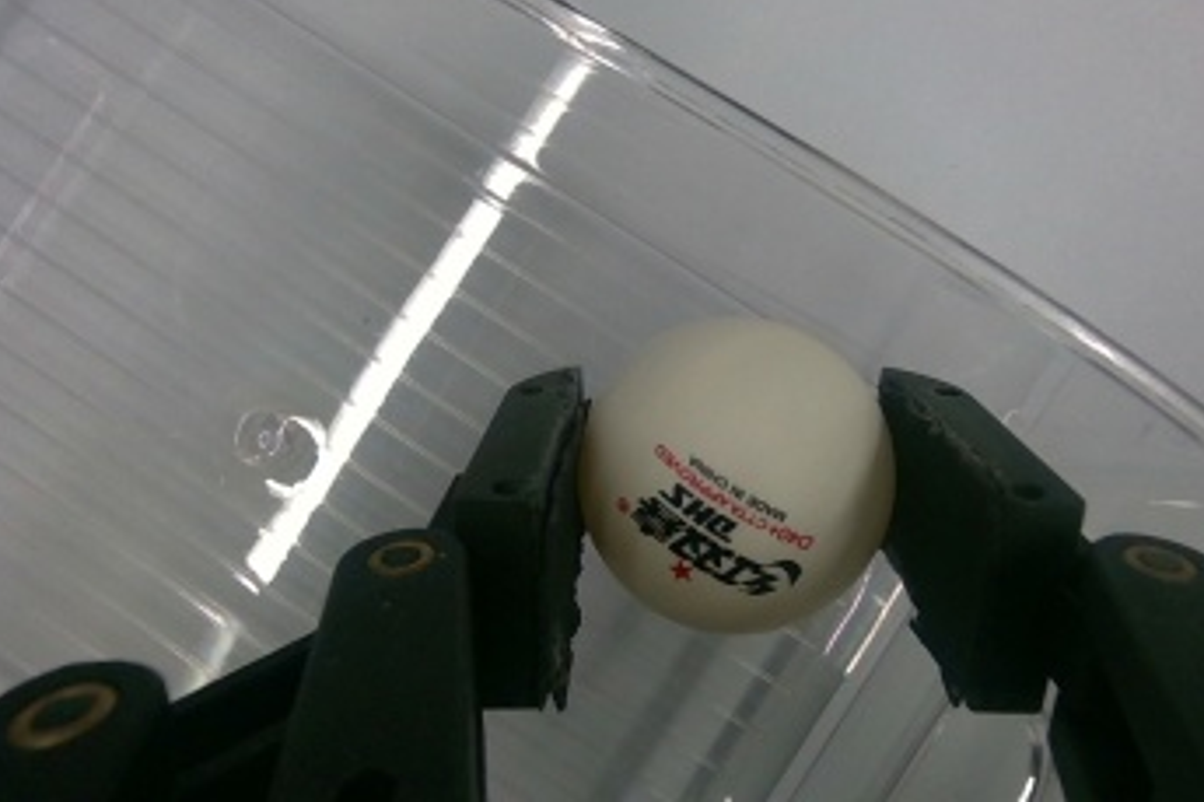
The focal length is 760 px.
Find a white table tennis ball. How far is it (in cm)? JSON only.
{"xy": [733, 534], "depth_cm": 7.8}
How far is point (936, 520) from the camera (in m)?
0.082
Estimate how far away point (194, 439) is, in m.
0.163
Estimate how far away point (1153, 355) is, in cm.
16.0
